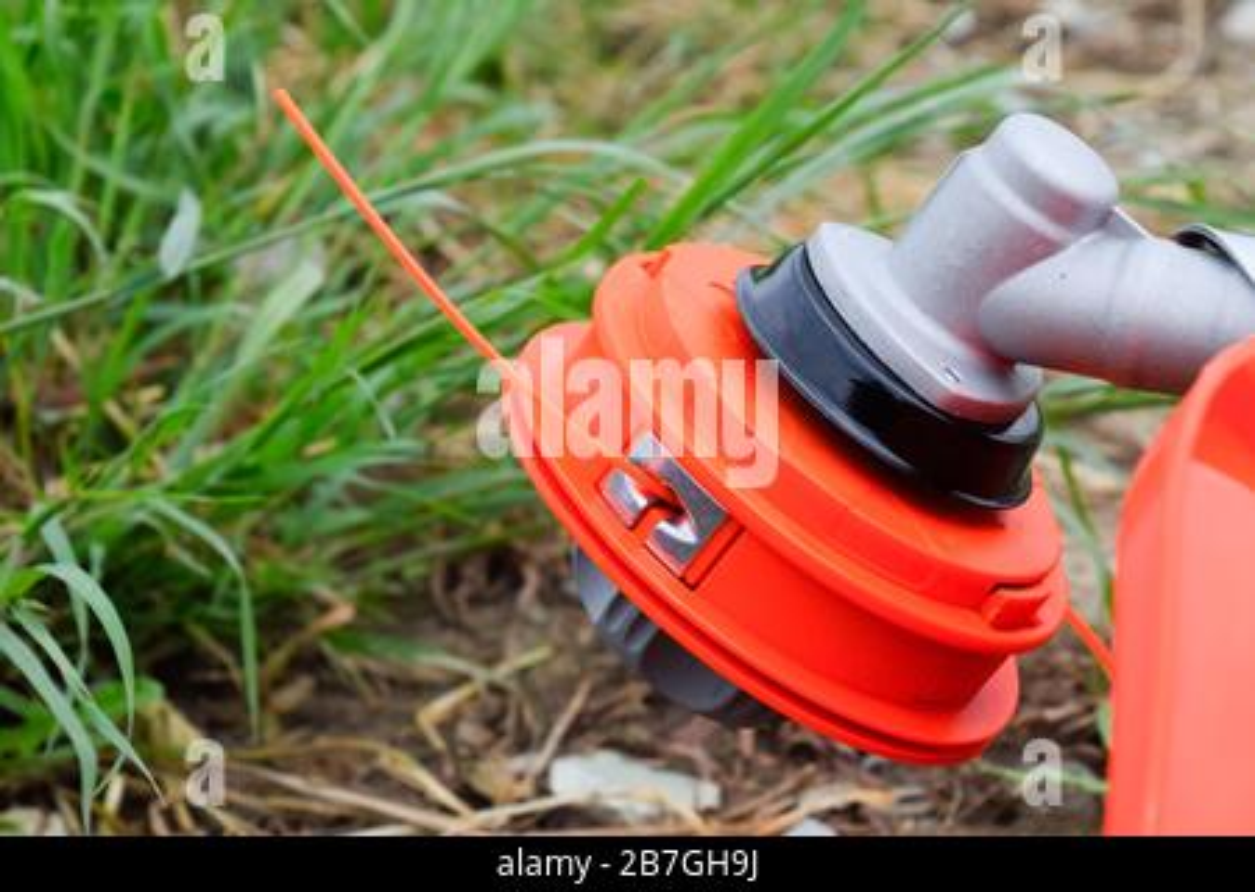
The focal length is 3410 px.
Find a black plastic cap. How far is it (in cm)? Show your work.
Location: (879, 394)
Edge pixels: (737, 282), (1022, 500)
Apparent size = sqrt((1022 - 737)^2 + (500 - 282)^2) = 359 px
Physical size ≈ 7.0 cm
Depth = focal length * physical size / apparent size = 3410 * 7.0 / 359 = 66.5 cm
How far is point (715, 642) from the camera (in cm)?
66.8
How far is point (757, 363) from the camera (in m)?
0.67
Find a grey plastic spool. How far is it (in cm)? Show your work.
Location: (659, 653)
Edge pixels: (573, 570), (746, 726)
Apparent size = sqrt((746 - 573)^2 + (726 - 570)^2) = 233 px
Physical size ≈ 4.8 cm
Depth = focal length * physical size / apparent size = 3410 * 4.8 / 233 = 70.2 cm
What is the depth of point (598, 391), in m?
0.68
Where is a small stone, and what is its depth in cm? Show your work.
Location: (628, 784)
Edge pixels: (550, 773), (720, 801)
Apparent size = sqrt((720 - 550)^2 + (801 - 773)^2) = 172 px
Physical size ≈ 4.2 cm
Depth = focal length * physical size / apparent size = 3410 * 4.2 / 172 = 83.3 cm
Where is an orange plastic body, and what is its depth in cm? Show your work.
Location: (804, 542)
Edge pixels: (548, 330), (1010, 714)
Apparent size = sqrt((1010 - 548)^2 + (714 - 330)^2) = 601 px
Physical size ≈ 11.8 cm
Depth = focal length * physical size / apparent size = 3410 * 11.8 / 601 = 67.0 cm
